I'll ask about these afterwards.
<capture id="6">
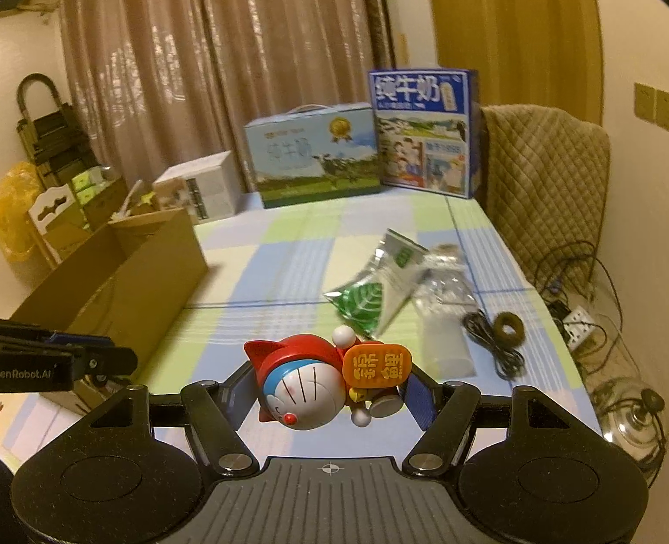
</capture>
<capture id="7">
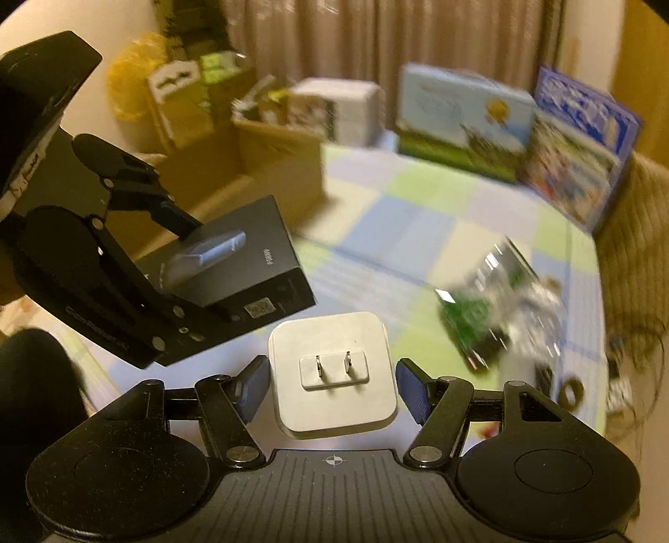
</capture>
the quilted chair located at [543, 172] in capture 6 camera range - 68 cm
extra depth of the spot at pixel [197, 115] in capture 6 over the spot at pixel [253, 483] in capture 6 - 146 cm
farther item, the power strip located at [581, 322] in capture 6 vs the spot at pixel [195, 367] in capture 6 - the power strip located at [581, 322] in capture 6
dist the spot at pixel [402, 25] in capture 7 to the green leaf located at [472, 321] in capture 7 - 151 cm
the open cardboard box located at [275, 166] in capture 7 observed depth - 39 cm
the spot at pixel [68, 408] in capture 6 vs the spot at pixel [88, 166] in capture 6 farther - the spot at pixel [88, 166] in capture 6
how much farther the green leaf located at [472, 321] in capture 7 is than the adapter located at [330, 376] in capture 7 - 22 cm
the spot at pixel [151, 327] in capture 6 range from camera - 41 cm
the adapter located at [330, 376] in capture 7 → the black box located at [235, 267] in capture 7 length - 10 cm
